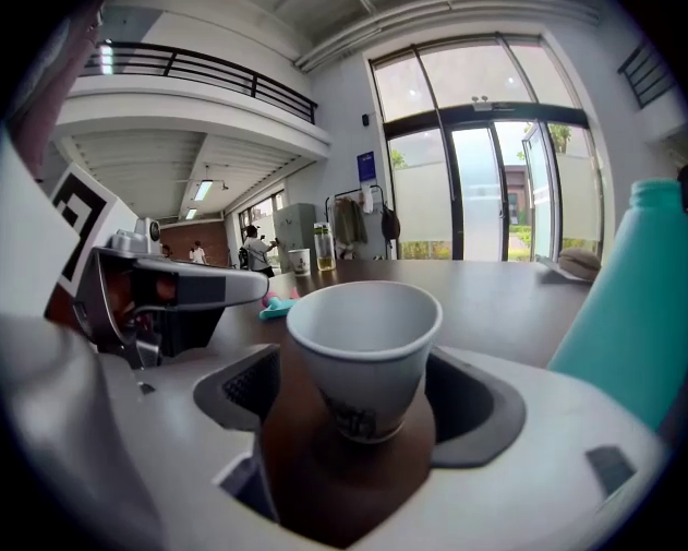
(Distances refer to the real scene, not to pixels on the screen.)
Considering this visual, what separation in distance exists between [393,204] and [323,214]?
1.298 metres

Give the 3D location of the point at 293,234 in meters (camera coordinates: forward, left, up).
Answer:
(2.975, 0.951, 0.779)

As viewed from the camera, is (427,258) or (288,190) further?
(288,190)

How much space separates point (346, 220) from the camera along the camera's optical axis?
2295 mm

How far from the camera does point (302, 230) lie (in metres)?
2.871

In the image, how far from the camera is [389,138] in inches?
83.52

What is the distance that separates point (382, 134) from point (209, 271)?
9.982 feet

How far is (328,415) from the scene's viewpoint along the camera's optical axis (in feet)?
0.335

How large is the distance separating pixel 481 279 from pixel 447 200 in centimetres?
234.2

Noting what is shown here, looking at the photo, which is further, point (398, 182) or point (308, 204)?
point (308, 204)

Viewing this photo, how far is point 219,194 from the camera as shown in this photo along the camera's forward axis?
3.842 metres

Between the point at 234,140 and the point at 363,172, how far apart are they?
212.3 centimetres

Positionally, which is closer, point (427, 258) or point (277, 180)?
point (427, 258)

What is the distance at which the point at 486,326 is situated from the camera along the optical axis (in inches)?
6.35

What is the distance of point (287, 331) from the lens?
0.224 m

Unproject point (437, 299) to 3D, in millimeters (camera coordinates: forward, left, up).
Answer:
(258, -161, -43)

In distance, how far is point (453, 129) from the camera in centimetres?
156.7

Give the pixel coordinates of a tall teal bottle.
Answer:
(640, 313)
